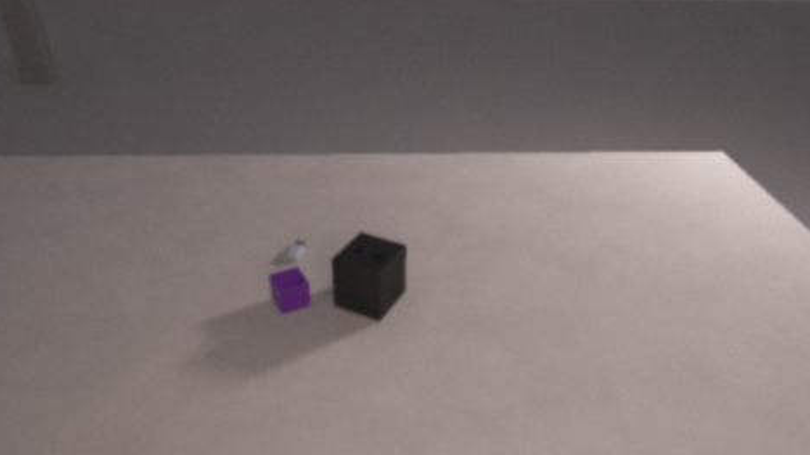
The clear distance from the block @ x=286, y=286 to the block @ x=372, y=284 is 2.5 cm.
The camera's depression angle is 32°.
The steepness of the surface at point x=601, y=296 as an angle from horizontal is 0°.
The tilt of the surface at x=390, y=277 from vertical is 1°.
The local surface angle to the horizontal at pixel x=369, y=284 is 90°.
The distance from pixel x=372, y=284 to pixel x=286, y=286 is 9.5 cm.
